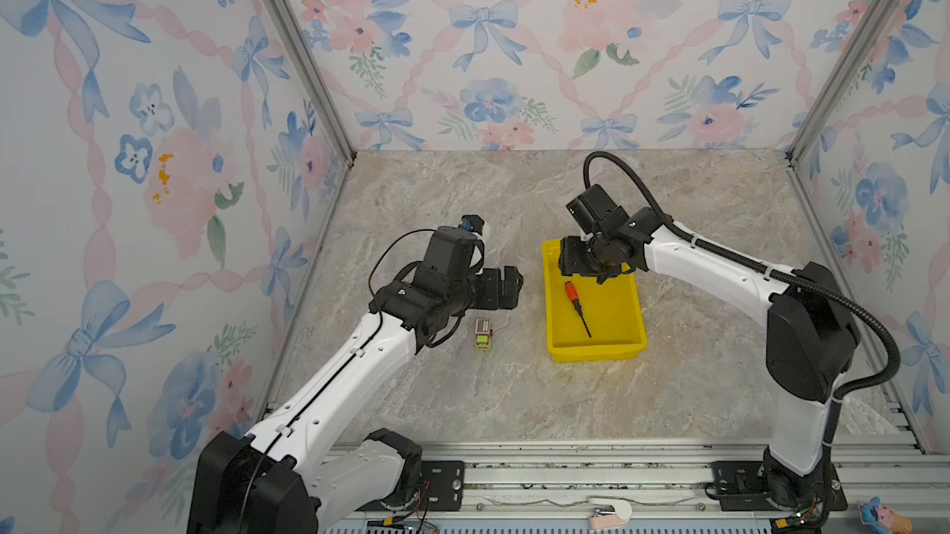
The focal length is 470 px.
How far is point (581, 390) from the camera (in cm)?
85.5
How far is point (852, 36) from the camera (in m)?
0.99
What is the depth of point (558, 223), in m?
1.09
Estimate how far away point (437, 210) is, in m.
1.11
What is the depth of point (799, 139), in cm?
119.9
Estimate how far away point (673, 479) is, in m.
0.77
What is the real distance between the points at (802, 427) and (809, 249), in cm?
56.7
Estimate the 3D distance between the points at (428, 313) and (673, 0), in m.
0.77
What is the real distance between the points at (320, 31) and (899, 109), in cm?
118.6
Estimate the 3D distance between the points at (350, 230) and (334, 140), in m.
0.26
